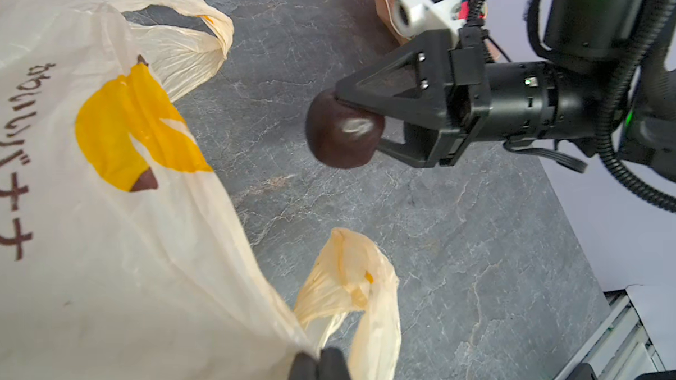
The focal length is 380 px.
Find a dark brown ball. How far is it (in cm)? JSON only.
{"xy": [343, 129], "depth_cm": 26.6}
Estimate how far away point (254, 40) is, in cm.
42.1
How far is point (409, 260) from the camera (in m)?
0.42
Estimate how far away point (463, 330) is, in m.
0.42
